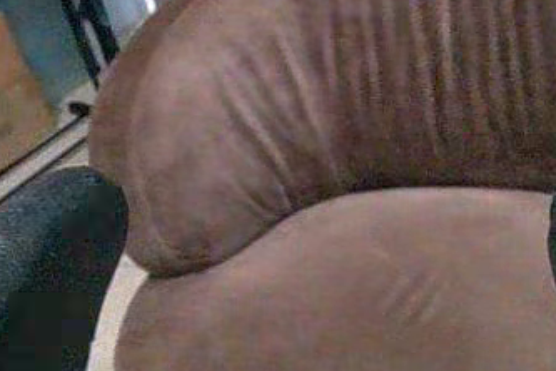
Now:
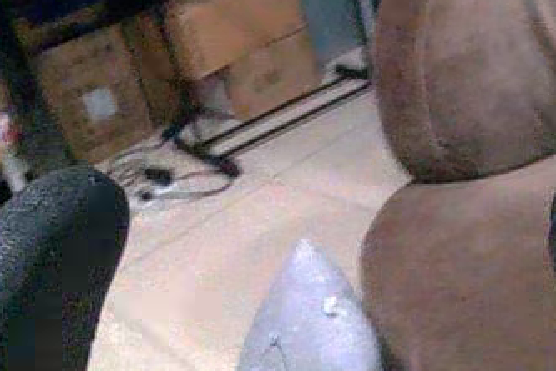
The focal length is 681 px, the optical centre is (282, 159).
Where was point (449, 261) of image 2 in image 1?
out of view
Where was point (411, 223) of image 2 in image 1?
[154, 331]
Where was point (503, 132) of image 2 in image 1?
[224, 222]
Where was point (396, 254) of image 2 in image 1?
out of view
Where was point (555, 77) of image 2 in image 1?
[260, 163]
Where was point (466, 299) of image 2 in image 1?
out of view
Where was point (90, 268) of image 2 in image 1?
on the gripper
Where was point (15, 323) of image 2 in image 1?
on the gripper
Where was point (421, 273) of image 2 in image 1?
out of view
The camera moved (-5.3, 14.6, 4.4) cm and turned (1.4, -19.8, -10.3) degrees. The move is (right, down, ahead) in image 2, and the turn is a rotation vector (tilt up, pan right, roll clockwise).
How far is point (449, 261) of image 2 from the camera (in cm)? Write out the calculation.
In image 1: out of view, so can't triangulate
Depth by eye ≈ 66.4 cm
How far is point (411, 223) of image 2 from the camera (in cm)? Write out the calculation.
In image 1: (154, 331)
Lens distortion: small
Without the rotation = (154, 331) rotated by (-1.4, 19.8, 10.3) degrees = (360, 342)
Disparity in y = 342 - 223 = 119 px
Pixels from centre = 342 - 159 = 183 px
Depth = (focal length * move down - pixels from centre * move ahead) / disparity = (681 * 14.6 - 183 * 4.4) / 119 = (9942.6 - 805.2) / 119 = 9137.4 / 119 = 76.8 cm
